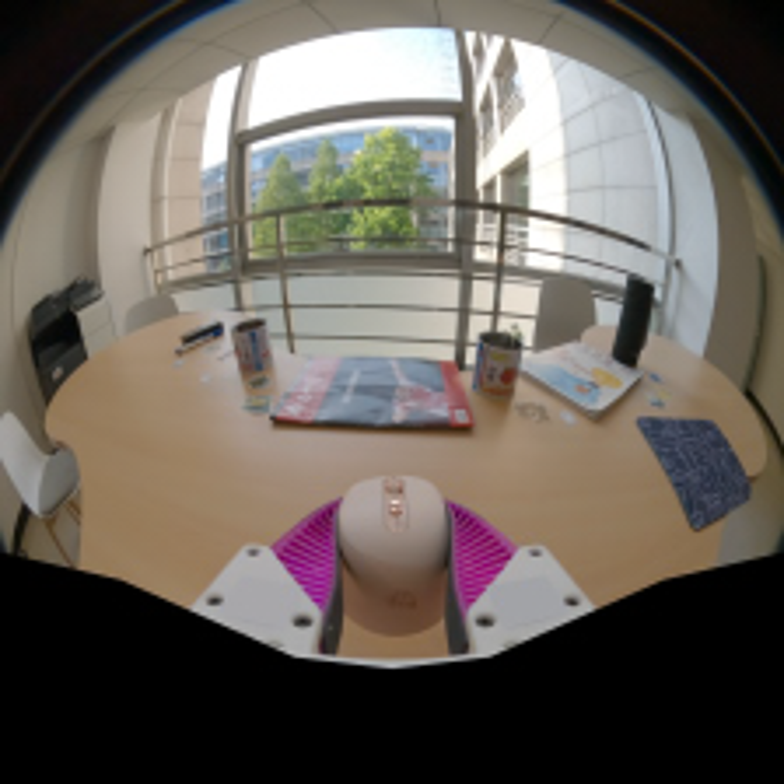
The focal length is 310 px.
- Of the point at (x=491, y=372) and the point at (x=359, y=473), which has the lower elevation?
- The point at (x=359, y=473).
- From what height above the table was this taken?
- ~25.5 cm.
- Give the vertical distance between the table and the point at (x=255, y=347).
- ~4.5 cm.
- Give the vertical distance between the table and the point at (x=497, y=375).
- ~3.6 cm.
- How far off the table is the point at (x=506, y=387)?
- ~1.7 cm.
